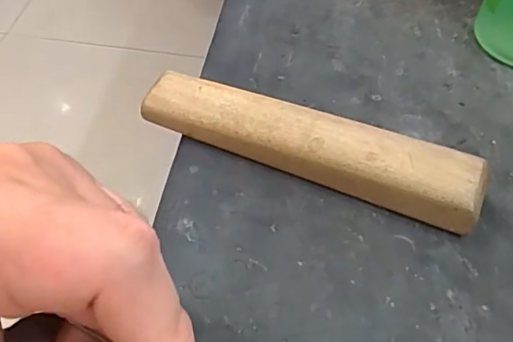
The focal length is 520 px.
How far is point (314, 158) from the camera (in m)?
0.254
